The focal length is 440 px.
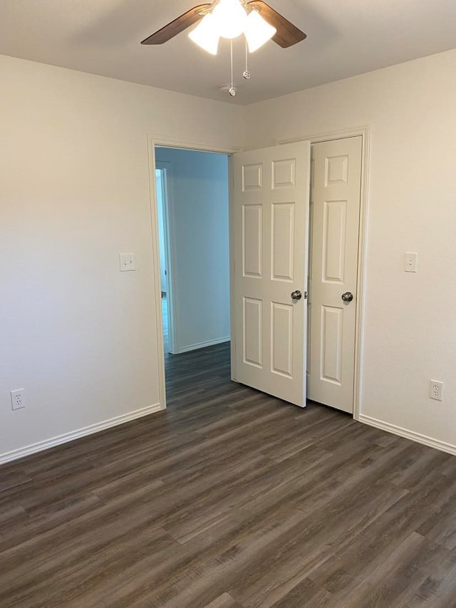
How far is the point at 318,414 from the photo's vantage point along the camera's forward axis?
338 centimetres

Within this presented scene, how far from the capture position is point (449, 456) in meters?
2.75

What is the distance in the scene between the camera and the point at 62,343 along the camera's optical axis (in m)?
2.93

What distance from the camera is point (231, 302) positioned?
13.1 ft

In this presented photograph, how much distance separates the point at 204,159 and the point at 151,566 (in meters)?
4.16

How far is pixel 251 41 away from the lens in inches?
70.1

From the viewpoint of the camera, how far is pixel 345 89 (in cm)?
303

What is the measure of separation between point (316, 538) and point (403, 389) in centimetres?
131

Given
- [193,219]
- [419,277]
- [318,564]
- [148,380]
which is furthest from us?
[193,219]

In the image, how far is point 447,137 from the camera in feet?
8.48

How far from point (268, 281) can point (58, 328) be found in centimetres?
164

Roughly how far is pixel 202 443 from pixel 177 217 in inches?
106

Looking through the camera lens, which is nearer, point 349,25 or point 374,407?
point 349,25

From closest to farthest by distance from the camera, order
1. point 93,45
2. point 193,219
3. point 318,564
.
point 318,564
point 93,45
point 193,219

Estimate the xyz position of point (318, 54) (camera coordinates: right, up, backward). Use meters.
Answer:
(0.53, 1.44, -2.55)

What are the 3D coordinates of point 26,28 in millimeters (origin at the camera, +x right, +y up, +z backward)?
(-987, 1344, -2156)

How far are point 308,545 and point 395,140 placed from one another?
7.86 ft

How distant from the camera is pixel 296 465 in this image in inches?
106

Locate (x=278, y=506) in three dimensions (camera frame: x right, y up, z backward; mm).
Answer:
(266, -1058, -2307)

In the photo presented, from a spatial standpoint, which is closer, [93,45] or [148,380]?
[93,45]

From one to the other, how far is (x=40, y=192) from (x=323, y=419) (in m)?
2.50

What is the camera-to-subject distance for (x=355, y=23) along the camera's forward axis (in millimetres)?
2139

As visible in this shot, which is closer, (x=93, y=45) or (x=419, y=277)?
(x=93, y=45)
